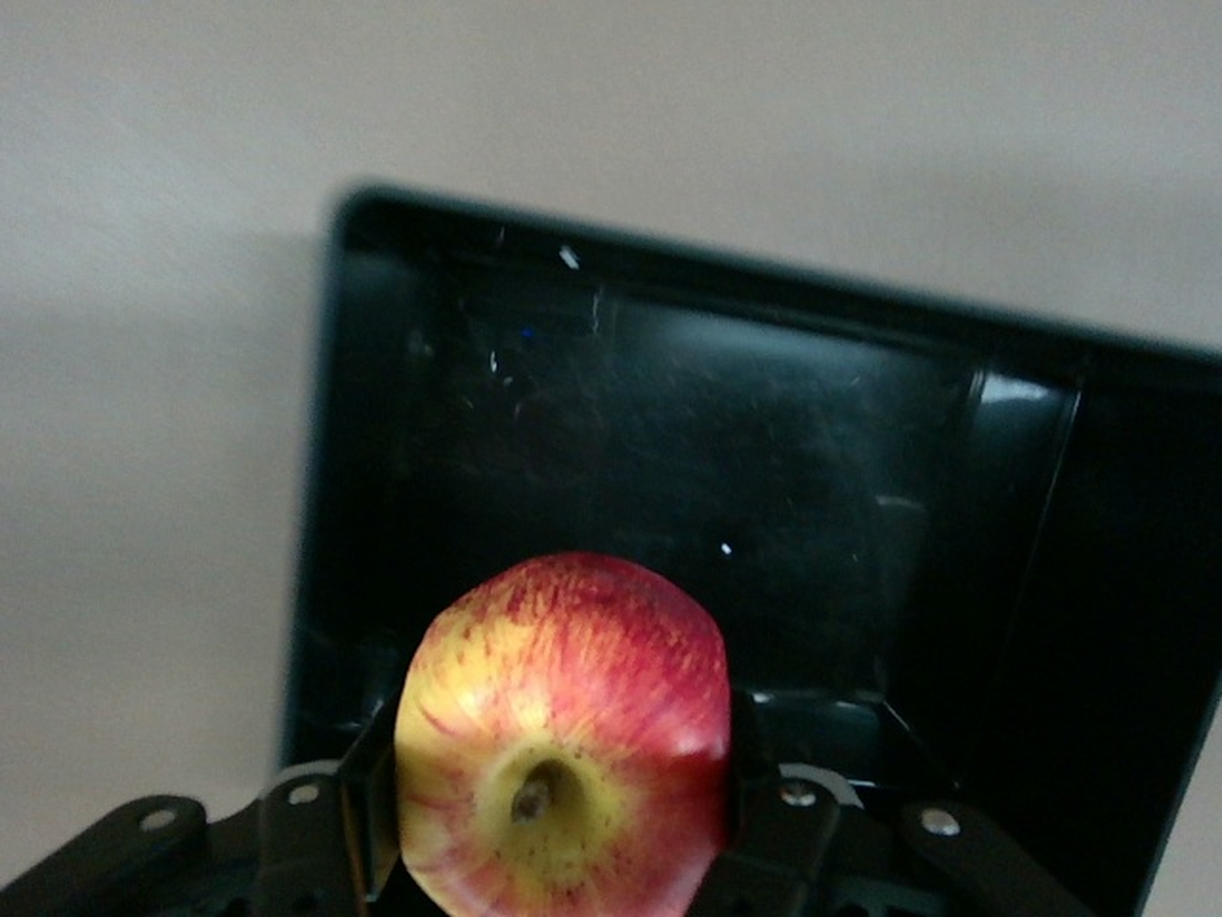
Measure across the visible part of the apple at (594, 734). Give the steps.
True size ≈ 5.9 cm
Edge pixels: (396, 734), (728, 734)
Apparent size = 728 - 396 = 332 px
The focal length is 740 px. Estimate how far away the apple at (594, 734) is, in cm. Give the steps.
Depth = focal length × true size / apparent size = 740 × 5.9 / 332 = 13.2 cm
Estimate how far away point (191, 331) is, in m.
0.299
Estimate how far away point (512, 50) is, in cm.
28.7
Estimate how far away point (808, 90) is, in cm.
30.0
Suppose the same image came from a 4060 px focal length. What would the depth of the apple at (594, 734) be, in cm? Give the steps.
Depth = focal length × true size / apparent size = 4060 × 5.9 / 332 = 72.2 cm
